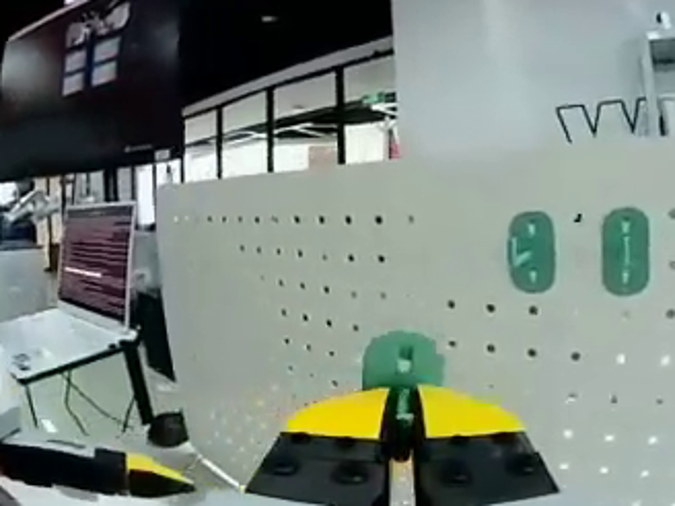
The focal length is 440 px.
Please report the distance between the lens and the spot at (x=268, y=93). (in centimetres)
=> 481.7 centimetres.
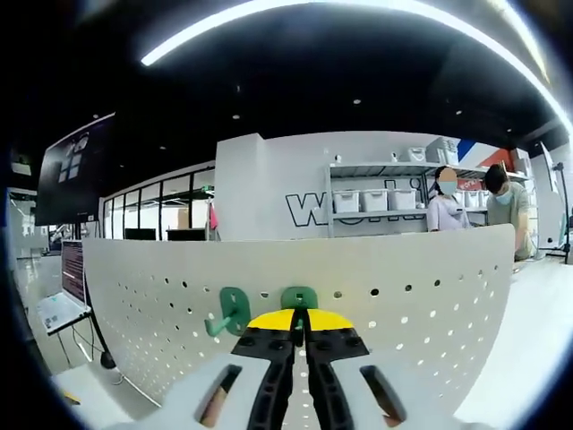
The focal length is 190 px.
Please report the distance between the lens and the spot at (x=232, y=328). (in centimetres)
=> 13.1 centimetres.
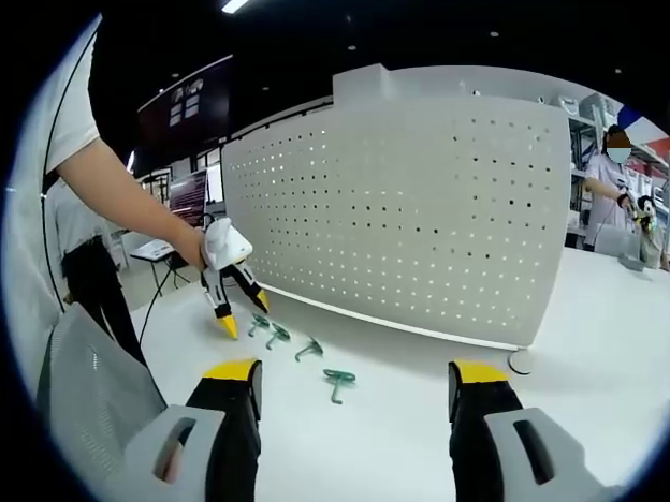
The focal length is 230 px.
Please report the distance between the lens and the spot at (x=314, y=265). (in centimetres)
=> 43.9 centimetres.
